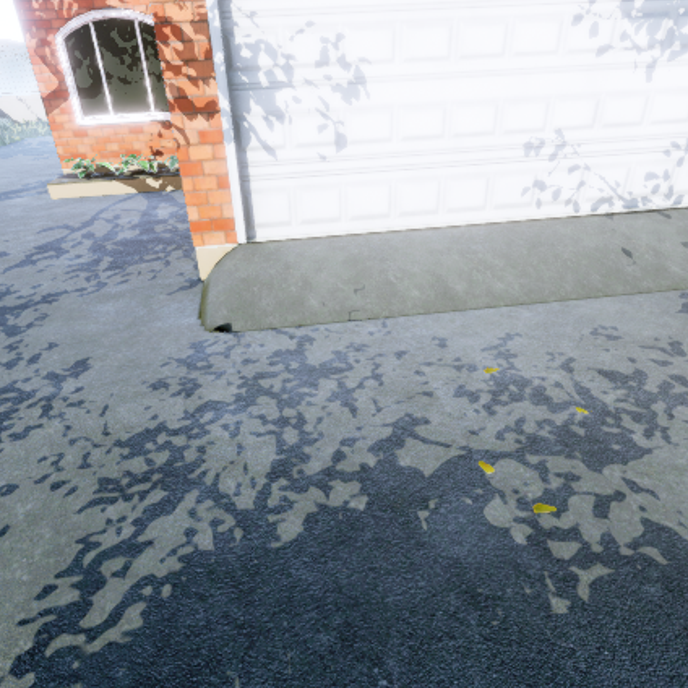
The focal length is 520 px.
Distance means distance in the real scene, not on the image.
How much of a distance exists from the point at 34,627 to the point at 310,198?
14.1ft

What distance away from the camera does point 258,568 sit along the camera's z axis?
2.09m

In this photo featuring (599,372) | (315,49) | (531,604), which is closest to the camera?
(531,604)

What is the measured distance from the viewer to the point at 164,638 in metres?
1.80

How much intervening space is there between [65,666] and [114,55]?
33.9 ft

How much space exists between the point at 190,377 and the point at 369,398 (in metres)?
1.26

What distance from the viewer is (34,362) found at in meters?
3.81

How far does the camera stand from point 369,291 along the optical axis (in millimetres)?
4613

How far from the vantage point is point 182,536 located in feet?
7.39

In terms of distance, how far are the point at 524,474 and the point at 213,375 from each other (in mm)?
2113

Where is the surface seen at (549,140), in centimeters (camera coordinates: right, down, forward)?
(198, -193, 542)

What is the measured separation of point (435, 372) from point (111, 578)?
7.63ft

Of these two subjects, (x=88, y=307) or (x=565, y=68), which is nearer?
(x=88, y=307)

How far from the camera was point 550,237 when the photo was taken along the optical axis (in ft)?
17.4

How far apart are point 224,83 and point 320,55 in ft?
2.82

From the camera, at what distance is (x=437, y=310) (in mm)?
4461

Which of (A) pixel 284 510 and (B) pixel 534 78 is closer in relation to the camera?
(A) pixel 284 510

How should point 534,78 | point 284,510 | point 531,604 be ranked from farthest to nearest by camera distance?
point 534,78, point 284,510, point 531,604

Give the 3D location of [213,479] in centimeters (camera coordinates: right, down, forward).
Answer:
(-68, 71, 260)

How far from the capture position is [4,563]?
212 cm

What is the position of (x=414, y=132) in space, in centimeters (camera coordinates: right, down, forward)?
(65, -194, 517)

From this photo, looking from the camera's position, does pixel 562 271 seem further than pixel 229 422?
Yes

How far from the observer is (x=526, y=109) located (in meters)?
5.26
